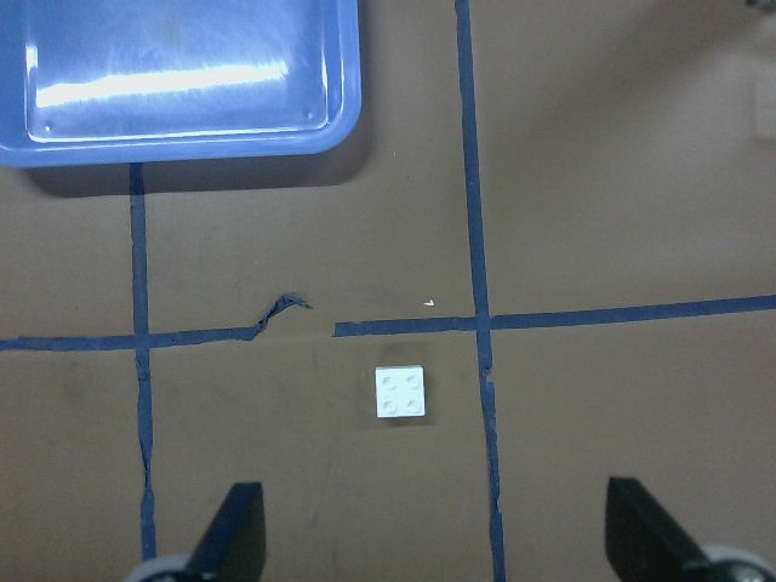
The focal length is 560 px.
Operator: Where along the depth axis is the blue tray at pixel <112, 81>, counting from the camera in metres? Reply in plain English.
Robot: Somewhere near 0.401 m.
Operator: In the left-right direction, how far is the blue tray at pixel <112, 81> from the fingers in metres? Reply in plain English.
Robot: Best guess: 0.213 m left.
